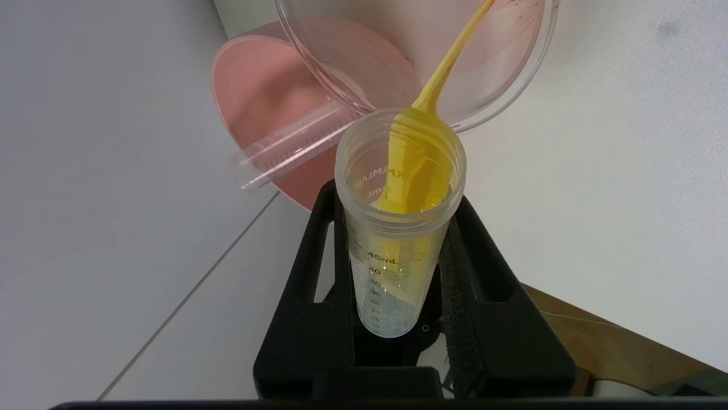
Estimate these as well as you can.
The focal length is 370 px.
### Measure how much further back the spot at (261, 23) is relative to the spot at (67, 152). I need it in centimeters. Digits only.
4.0

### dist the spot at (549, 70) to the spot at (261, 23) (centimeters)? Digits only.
20.3

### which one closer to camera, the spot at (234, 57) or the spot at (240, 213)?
spot at (234, 57)

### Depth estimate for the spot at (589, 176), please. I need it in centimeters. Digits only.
22.5

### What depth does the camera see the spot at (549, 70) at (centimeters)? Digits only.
19.1

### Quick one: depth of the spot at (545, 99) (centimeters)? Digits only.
20.3

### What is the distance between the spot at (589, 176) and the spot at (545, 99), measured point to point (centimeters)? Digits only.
6.0

